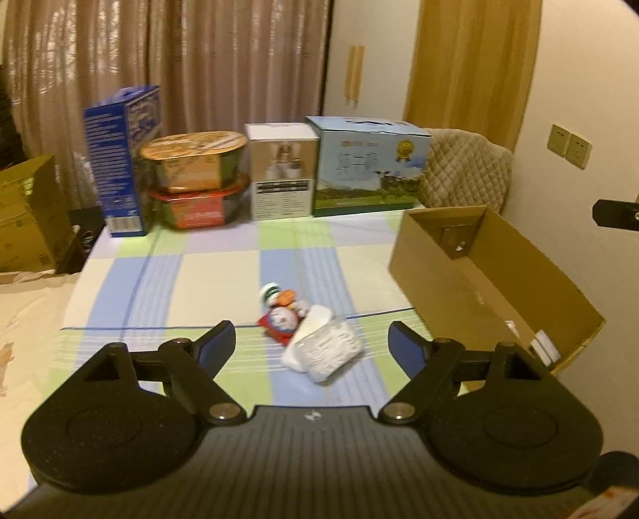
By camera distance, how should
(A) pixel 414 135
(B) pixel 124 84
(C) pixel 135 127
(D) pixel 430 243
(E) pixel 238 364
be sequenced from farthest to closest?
(B) pixel 124 84 > (A) pixel 414 135 > (C) pixel 135 127 > (D) pixel 430 243 > (E) pixel 238 364

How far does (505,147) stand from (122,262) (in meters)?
1.145

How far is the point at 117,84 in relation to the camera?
1.041m

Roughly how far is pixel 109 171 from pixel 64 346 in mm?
312

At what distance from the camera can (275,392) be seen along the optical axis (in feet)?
1.081

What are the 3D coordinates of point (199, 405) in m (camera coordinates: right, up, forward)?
(-0.027, -0.036, 0.061)

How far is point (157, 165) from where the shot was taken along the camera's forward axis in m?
0.448

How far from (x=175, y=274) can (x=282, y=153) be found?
11.48 inches

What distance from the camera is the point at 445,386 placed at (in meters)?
0.072

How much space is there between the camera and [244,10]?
1.008 m

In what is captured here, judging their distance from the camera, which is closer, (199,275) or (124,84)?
(199,275)

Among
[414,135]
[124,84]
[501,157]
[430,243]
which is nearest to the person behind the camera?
[430,243]

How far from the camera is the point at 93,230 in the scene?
122.1 centimetres

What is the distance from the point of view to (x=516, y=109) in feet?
2.437

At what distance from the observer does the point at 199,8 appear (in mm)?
945

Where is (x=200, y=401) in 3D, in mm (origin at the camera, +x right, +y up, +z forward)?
(-28, -36, 63)

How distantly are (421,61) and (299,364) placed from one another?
742 millimetres

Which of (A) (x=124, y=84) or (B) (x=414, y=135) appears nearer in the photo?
(B) (x=414, y=135)

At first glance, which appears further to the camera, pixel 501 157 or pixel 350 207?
pixel 501 157

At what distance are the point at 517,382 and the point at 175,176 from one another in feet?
1.761

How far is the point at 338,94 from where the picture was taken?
1.145 meters

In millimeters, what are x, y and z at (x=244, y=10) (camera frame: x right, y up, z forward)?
(-314, 1110, 1007)

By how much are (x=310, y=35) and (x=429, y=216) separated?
1223 mm
